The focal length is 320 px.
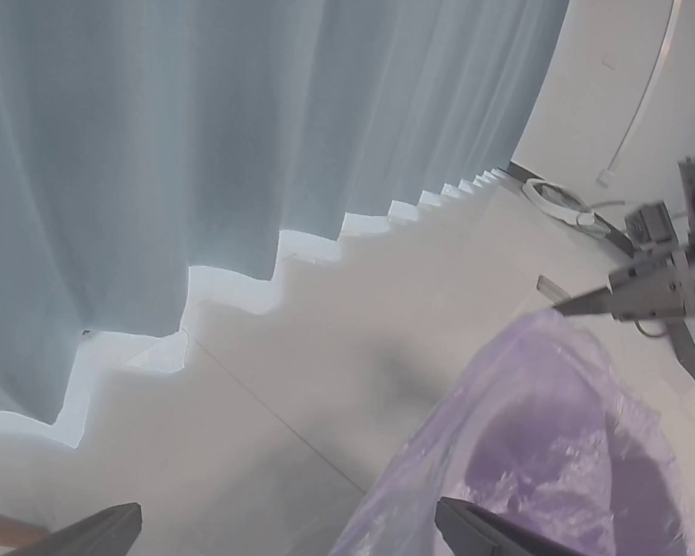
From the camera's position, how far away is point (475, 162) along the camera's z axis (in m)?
1.325

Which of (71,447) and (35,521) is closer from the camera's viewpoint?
(35,521)

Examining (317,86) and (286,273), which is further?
(286,273)

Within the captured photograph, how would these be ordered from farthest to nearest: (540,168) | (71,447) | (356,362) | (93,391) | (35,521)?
1. (540,168)
2. (356,362)
3. (93,391)
4. (71,447)
5. (35,521)

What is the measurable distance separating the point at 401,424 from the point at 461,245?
0.624m

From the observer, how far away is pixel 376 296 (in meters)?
0.613

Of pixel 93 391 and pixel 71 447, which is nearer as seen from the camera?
pixel 71 447

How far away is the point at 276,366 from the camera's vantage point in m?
0.420

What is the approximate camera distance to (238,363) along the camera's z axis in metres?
0.406

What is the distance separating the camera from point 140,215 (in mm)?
269

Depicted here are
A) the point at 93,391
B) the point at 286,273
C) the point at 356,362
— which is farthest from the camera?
the point at 286,273

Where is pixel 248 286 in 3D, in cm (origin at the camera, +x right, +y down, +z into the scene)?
(-17.1, 1.1, 54.0)

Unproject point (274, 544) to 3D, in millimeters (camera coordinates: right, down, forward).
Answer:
(-62, 262, 237)

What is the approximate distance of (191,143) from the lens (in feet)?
1.157

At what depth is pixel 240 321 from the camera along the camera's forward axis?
471 mm

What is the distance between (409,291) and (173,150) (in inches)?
19.42

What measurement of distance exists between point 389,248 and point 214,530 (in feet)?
2.187

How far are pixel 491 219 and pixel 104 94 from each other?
122.3 cm

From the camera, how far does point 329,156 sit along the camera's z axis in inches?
22.16

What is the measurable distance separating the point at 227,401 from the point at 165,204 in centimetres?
24.5

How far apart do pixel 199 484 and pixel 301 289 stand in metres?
0.374

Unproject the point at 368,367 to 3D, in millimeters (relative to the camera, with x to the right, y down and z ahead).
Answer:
(34, 134, 470)

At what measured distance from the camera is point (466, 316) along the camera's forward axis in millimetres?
647
